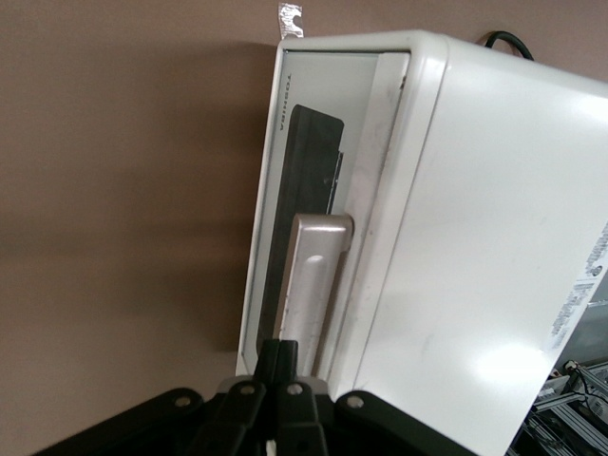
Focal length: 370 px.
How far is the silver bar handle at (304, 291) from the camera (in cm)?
18.9
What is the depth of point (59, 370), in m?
0.347
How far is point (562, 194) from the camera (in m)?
0.196
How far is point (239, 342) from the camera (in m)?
0.391
